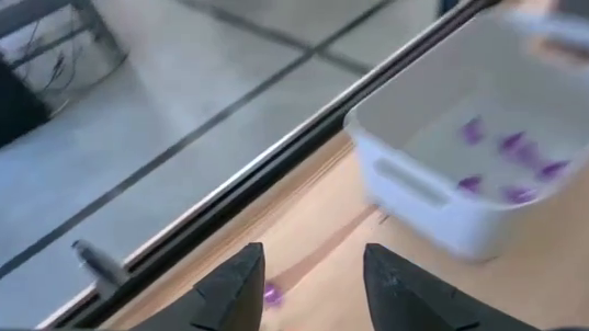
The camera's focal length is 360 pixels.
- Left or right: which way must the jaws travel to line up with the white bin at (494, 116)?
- Confirmed: right.
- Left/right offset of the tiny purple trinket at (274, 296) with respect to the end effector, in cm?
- Roughly 1.9 centimetres left for the tiny purple trinket at (274, 296).
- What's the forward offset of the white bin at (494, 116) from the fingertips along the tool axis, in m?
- 0.253 metres along the approach axis.
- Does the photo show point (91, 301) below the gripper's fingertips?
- Yes.
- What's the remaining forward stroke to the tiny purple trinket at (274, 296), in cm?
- Close to 14.4 centimetres.
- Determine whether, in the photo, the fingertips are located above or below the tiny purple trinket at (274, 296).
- In the photo, the fingertips are above the tiny purple trinket at (274, 296).
